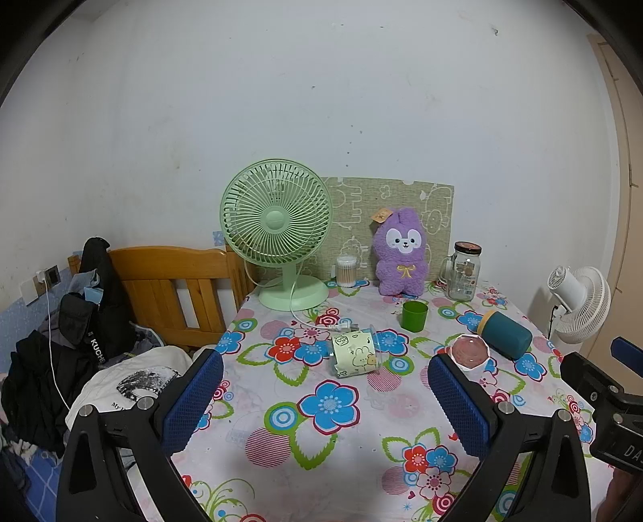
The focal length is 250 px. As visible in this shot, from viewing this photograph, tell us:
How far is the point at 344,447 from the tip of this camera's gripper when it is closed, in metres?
0.20

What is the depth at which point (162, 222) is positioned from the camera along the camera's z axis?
646mm

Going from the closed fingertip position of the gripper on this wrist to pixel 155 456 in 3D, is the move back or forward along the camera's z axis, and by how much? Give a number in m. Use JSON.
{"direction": "back", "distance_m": 0.089}

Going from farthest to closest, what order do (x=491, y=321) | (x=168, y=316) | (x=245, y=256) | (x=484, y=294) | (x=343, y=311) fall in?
(x=168, y=316) → (x=484, y=294) → (x=343, y=311) → (x=245, y=256) → (x=491, y=321)

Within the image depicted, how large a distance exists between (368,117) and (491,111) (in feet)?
1.33

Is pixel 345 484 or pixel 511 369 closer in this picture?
pixel 345 484

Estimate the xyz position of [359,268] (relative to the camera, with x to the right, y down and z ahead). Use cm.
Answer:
(10.0, -3.2, 69.6)

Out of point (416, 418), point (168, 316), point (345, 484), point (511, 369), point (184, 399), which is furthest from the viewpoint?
point (168, 316)

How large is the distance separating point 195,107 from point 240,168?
10.13 inches

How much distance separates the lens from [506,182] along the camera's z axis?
0.56 meters

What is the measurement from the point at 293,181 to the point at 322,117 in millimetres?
268

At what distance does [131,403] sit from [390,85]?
3.115 ft

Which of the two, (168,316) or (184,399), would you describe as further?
(168,316)

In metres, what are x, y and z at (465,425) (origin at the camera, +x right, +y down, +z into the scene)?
(0.051, 0.053, 0.067)

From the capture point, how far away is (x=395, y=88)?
1.605ft

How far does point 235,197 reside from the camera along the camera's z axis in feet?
1.38

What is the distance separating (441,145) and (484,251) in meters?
0.35

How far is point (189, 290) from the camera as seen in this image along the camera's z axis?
2.309 feet

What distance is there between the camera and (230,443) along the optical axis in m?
0.24

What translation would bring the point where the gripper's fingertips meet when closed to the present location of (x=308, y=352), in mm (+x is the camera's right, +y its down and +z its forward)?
(-27, 91, 289)

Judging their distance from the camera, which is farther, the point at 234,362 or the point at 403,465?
the point at 234,362

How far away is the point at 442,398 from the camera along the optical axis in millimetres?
89

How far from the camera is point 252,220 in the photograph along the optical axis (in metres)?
0.43

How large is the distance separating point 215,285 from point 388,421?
0.63 meters

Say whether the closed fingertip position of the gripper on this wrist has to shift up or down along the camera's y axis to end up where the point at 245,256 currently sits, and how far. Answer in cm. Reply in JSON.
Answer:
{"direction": "up", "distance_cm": 8.3}

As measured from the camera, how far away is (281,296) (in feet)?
1.87

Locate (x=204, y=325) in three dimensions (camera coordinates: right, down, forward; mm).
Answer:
(-402, 154, 757)
